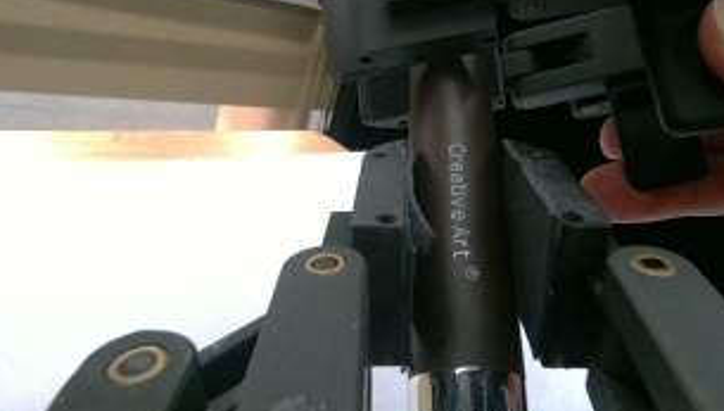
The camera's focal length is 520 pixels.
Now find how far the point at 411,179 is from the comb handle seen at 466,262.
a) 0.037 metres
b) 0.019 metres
b
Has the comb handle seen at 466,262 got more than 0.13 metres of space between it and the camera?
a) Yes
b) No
b
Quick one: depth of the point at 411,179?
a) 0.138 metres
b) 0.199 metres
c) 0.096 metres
c
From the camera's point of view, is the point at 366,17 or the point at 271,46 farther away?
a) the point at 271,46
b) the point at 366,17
a
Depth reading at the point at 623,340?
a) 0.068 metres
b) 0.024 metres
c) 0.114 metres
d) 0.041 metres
a
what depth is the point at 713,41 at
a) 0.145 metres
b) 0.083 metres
b
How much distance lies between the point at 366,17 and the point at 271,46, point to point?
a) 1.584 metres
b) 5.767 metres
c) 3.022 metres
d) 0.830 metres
a
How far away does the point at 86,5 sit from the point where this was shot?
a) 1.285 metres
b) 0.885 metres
a
